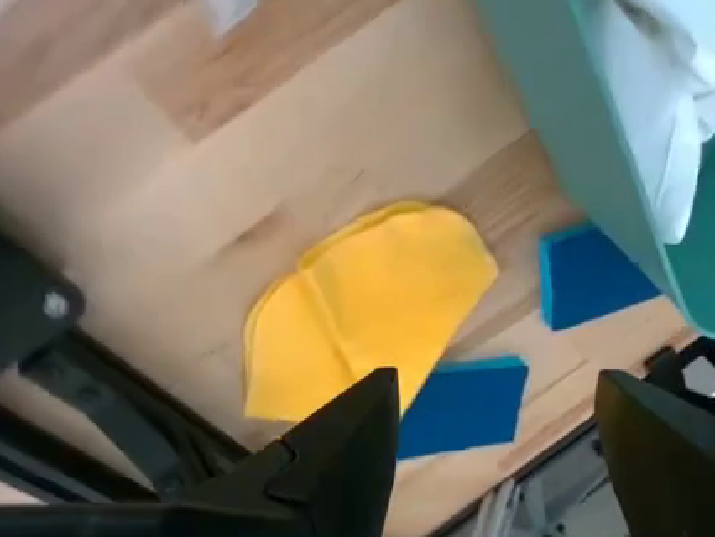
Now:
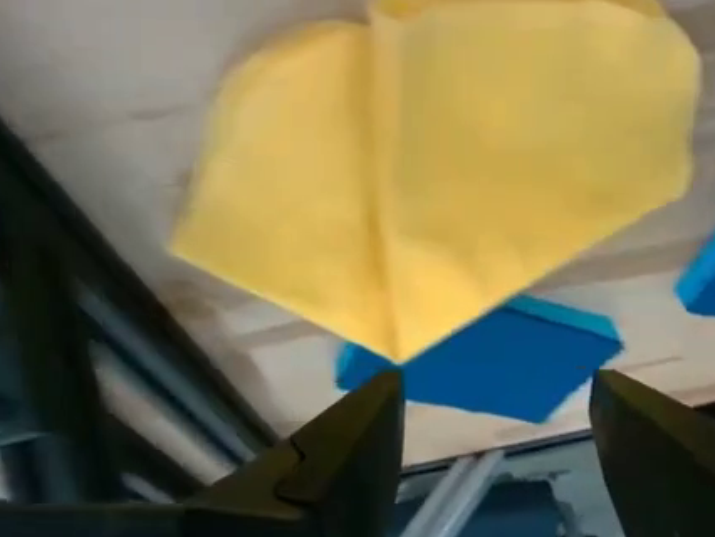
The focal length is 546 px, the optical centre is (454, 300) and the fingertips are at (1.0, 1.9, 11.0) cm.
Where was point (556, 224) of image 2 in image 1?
[435, 317]
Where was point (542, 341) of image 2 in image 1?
[478, 384]
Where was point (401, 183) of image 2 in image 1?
[345, 333]
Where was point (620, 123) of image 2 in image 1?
[440, 258]
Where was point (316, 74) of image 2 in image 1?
[284, 301]
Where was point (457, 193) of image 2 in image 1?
[375, 325]
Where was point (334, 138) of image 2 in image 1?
[304, 325]
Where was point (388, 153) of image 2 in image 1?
[332, 321]
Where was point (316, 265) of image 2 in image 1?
[320, 391]
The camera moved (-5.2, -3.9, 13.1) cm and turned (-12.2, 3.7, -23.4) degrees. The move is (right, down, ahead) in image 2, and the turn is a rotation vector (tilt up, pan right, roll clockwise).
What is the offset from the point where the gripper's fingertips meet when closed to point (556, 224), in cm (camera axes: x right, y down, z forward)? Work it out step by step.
Same point in image 1: (435, 317)
Lens distortion: small
Corrected for the turn = (435, 317) rotated by (12.2, -3.7, 23.4) degrees = (418, 186)
Parallax in x = 418 − 556 = -138 px
Pixels from centre = 418 − 454 = -36 px
Depth = (focal length × move right − pixels from centre × move ahead) ÷ parallax = (546 × (-5.2) − (-36) × 13.1) ÷ (-138) = (-2839.2 − (-471.6)) ÷ (-138) = -2367.6 ÷ (-138) = 17.2 cm
Right of the camera = (x − centre x) × depth ÷ focal length = (556 − 454) × 17.2 ÷ 546 = 3.2 cm
Down from the camera = (y − centre y) × depth ÷ focal length = (224 − 300) × 17.2 ÷ 546 = -2.4 cm
Offset = (right, down, depth) − fingertips = (3.2, -2.4, 17.2) − (1.0, 1.9, 11.0) = (2.2, -4.3, 6.2) cm
Would closing now pinch that exact spot? no
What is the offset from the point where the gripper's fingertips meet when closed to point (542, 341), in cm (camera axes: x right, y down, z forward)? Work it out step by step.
Same point in image 1: (478, 384)
Lens distortion: small
Corrected for the turn = (478, 384) rotated by (12.2, -3.7, 23.4) degrees = (432, 266)
Parallax in x = 432 − 542 = -110 px
Pixels from centre = 432 − 454 = -22 px
Depth = (focal length × move right − pixels from centre × move ahead) ÷ parallax = (546 × (-5.2) − (-22) × 13.1) ÷ (-110) = (-2839.2 − (-288.2)) ÷ (-110) = -2551 ÷ (-110) = 23.2 cm
Right of the camera = (x − centre x) × depth ÷ focal length = (542 − 454) × 23.2 ÷ 546 = 3.7 cm
Down from the camera = (y − centre y) × depth ÷ focal length = (341 − 300) × 23.2 ÷ 546 = 1.7 cm
Offset = (right, down, depth) − fingertips = (3.7, 1.7, 23.2) − (1.0, 1.9, 11.0) = (2.7, -0.2, 12.2) cm
Would closing now pinch that exact spot? no
